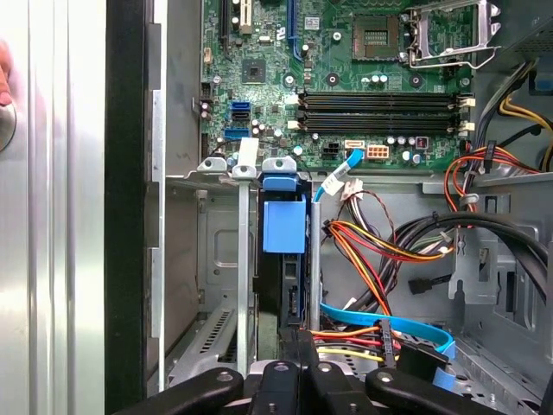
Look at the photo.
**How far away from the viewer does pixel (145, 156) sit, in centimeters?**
16.0 cm

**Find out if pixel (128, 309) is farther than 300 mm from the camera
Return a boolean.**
False

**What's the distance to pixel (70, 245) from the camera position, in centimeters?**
34.0 cm

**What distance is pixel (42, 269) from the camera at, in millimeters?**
341 mm

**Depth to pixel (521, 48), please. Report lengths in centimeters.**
26.8 cm

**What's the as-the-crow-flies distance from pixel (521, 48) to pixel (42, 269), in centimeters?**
47.5 cm

